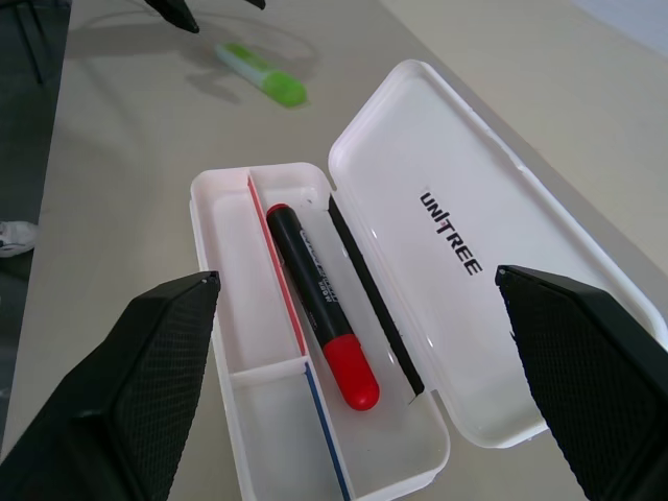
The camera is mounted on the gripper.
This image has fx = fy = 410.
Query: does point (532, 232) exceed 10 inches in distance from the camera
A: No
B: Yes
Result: A
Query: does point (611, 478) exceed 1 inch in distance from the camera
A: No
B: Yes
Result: B
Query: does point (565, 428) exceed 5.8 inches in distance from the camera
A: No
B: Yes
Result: A
